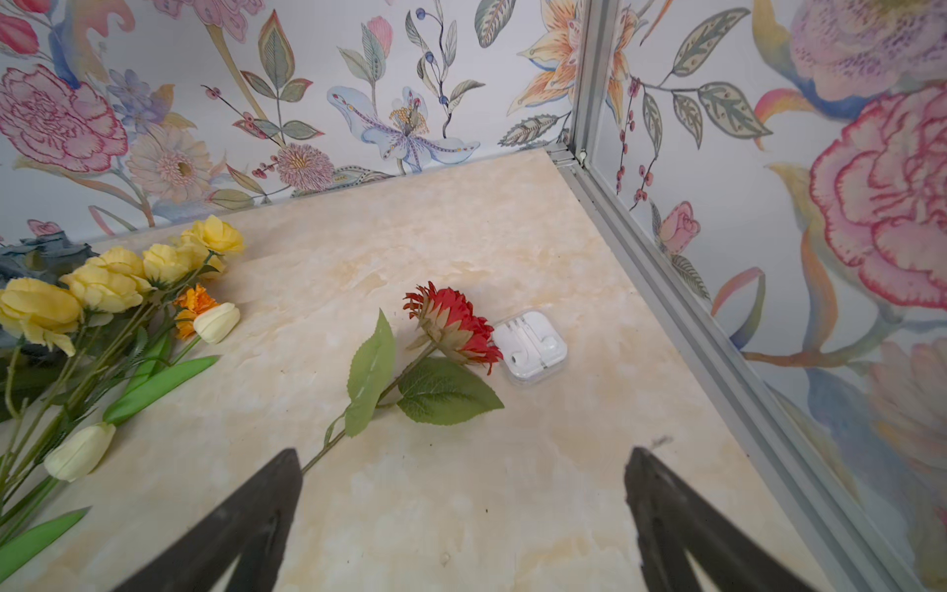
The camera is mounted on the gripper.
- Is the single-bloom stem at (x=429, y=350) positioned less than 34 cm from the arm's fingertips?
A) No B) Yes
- B) Yes
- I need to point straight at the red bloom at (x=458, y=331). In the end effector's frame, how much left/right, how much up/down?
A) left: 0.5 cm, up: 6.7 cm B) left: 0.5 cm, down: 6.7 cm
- B) left: 0.5 cm, down: 6.7 cm
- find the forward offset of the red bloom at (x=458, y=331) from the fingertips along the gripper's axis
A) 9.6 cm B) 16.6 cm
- B) 16.6 cm
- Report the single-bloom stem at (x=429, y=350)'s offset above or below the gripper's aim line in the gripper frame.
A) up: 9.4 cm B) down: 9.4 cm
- B) down: 9.4 cm
